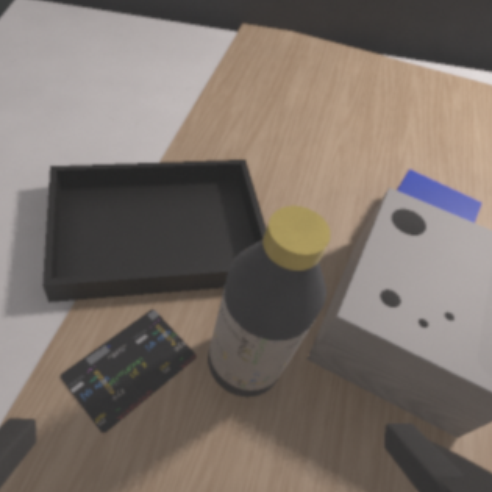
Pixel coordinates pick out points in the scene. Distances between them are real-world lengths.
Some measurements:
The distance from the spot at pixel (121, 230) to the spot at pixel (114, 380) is 13.6 cm.
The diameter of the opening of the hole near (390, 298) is 1.4 cm.
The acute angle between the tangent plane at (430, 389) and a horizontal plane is 90 deg.
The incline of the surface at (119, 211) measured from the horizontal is 0 deg.
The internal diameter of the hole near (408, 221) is 2.7 cm.
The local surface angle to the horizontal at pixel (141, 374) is 0 deg.
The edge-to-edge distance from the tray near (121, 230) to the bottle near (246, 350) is 3.7 cm.
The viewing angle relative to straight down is 39 deg.
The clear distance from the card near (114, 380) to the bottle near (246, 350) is 0.9 cm.
